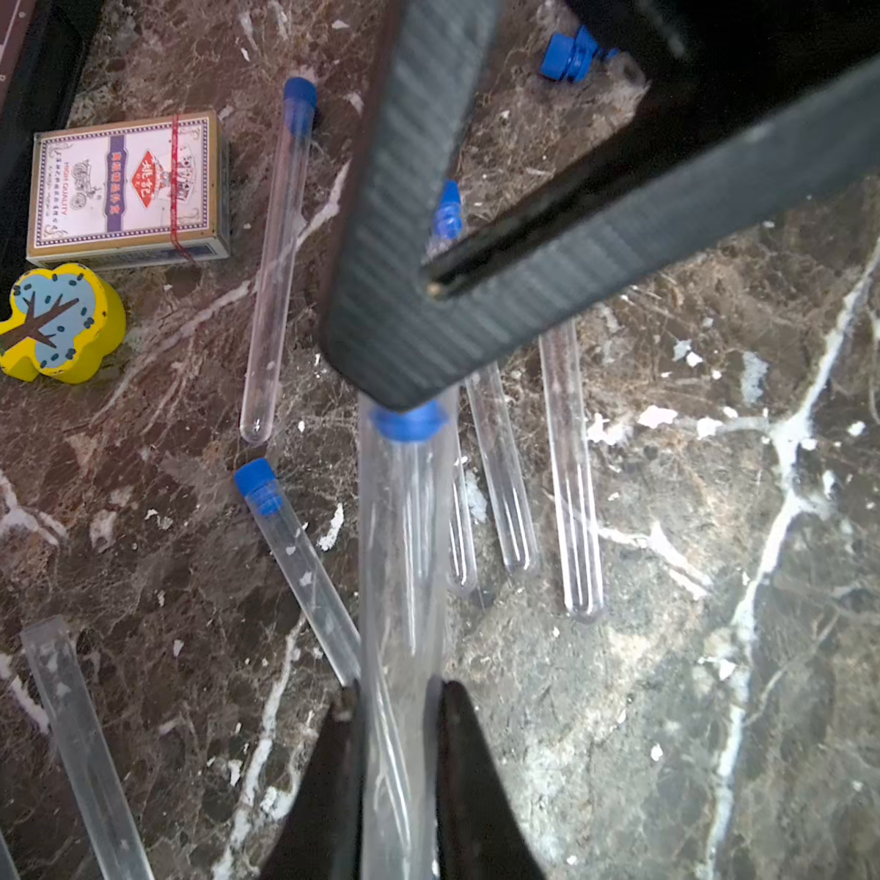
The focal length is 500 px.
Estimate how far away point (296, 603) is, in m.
0.206
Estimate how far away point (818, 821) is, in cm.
17.9
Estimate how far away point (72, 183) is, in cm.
22.6
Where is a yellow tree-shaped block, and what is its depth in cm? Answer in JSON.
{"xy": [54, 324], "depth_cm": 22.0}
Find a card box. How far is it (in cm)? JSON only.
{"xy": [127, 189], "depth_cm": 22.3}
